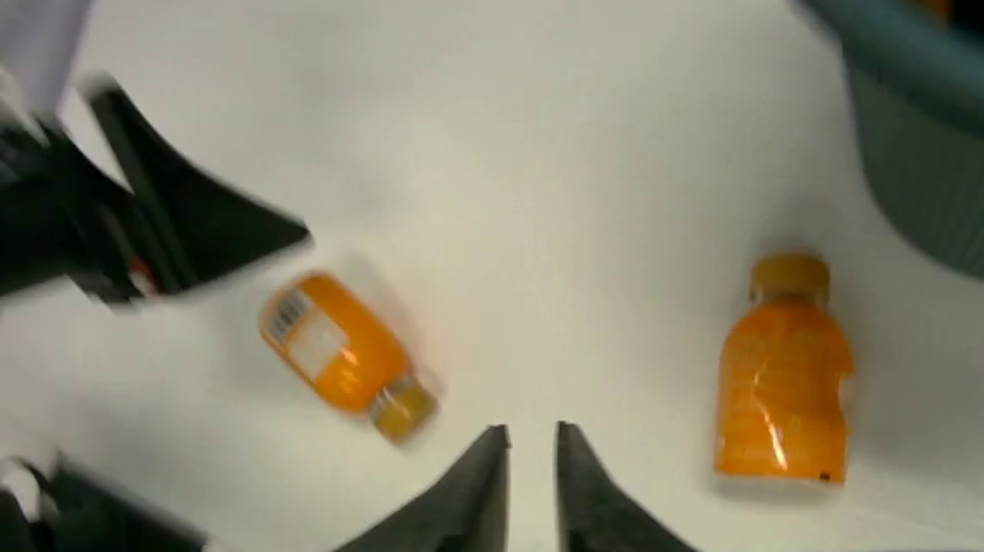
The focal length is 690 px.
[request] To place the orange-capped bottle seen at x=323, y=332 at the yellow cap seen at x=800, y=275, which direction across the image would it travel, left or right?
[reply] right
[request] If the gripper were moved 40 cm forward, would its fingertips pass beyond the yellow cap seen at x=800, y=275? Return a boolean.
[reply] true
